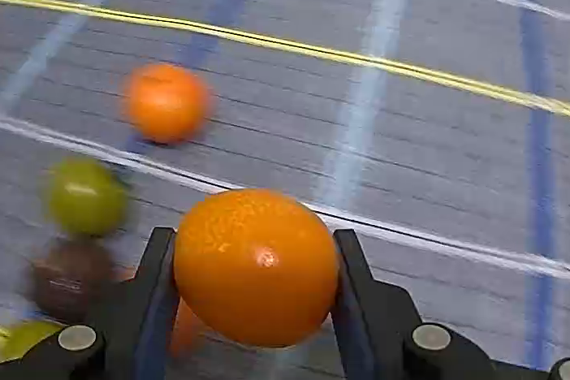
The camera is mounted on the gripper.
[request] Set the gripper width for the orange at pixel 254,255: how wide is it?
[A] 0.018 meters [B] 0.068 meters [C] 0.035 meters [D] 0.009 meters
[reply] [C] 0.035 meters
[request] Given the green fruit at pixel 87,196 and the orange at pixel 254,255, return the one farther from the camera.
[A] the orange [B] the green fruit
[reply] [B] the green fruit
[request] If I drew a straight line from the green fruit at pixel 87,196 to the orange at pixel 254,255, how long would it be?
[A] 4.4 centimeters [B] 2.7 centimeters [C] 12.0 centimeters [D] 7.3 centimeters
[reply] [C] 12.0 centimeters
